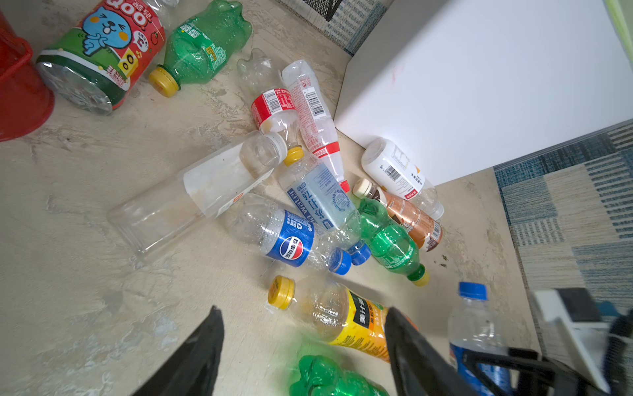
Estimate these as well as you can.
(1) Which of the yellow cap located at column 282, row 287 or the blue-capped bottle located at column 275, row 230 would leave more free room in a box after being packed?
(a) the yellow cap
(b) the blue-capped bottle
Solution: a
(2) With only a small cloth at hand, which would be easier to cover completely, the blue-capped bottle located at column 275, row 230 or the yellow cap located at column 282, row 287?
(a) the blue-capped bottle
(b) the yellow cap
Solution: b
